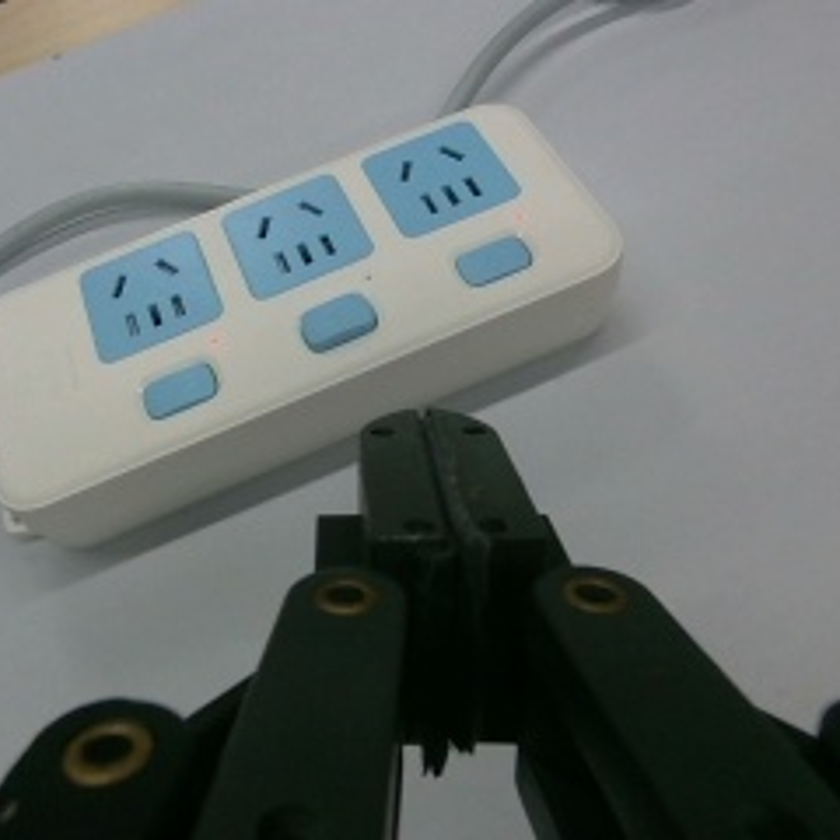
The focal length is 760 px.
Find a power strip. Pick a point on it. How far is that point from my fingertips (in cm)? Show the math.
Where the fingertips would meet: at (425, 471), depth ≈ 11.4 cm
Power strip: at (187, 358), depth ≈ 18.9 cm
Forward = object depth − fingertip depth = 18.9 − 11.4 = 7.5 cm
Right of the fingertips ≈ -5.3 cm
Down from the fingertips ≈ -2.3 cm
Total distance = √(forward² + right² + down²) = √(7.5² + (-5.3)² + (-2.3)²) = 9.5 cm
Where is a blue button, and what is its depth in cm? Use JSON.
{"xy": [498, 260], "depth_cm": 19.0}
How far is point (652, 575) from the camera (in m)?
0.178
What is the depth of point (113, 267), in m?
0.207
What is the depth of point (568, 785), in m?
0.067
